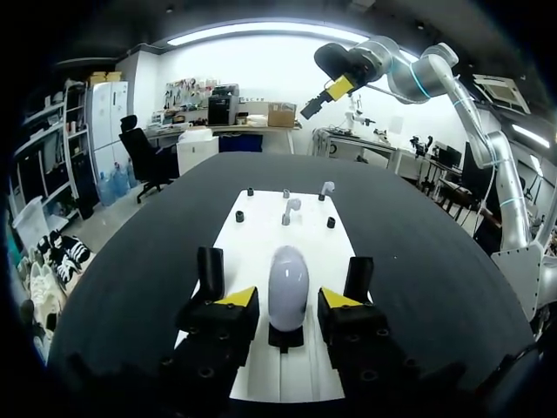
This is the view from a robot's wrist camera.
Question: How wide should I open the fingers to get around the case?
Answer: 0.023 metres.

Question: Estimate how far from the lens the case is.
Answer: 0.098 metres.

